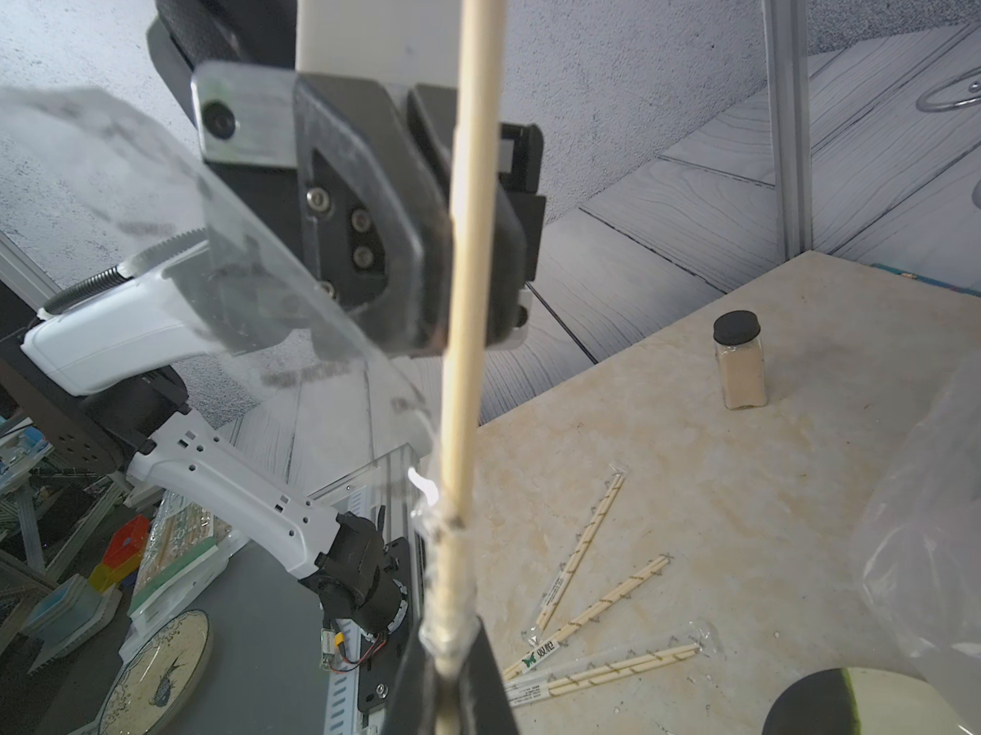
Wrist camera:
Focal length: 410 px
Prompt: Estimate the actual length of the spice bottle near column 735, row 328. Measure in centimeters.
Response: 10.8

